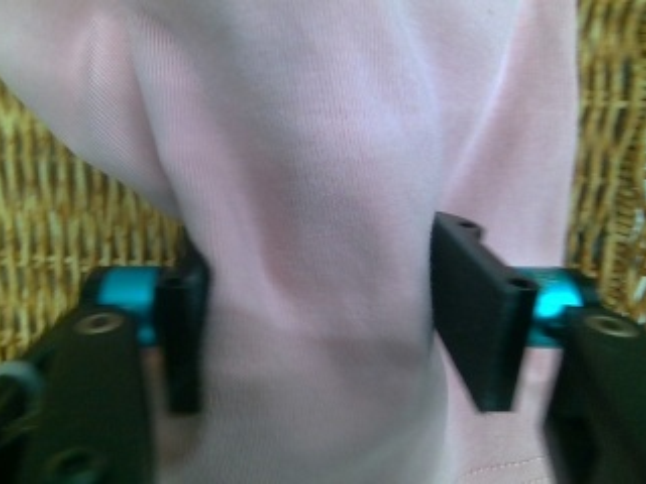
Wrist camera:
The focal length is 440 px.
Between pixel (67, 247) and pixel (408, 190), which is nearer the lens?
pixel (408, 190)
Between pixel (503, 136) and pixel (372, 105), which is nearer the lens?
pixel (372, 105)
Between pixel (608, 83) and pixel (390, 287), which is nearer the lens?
pixel (390, 287)
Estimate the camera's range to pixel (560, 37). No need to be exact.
0.13 m
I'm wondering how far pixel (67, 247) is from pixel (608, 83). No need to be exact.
0.19 m
